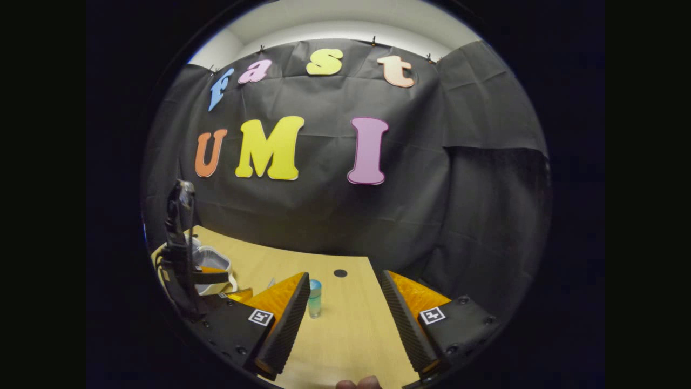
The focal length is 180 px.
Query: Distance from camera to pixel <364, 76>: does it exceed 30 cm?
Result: Yes
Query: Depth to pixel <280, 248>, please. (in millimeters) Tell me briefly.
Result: From the viewpoint of this photo, pixel <280, 248> is 856 mm away.
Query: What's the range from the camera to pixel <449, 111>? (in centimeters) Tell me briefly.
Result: Pixel <449, 111> lies at roughly 71.6 cm from the camera.
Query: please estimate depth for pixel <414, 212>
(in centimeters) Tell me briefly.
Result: Relative to the camera, pixel <414, 212> sits at a depth of 82.6 cm.
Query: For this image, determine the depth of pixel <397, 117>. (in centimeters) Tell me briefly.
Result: Pixel <397, 117> sits 70.0 cm from the camera.
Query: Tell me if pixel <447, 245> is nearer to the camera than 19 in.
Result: No
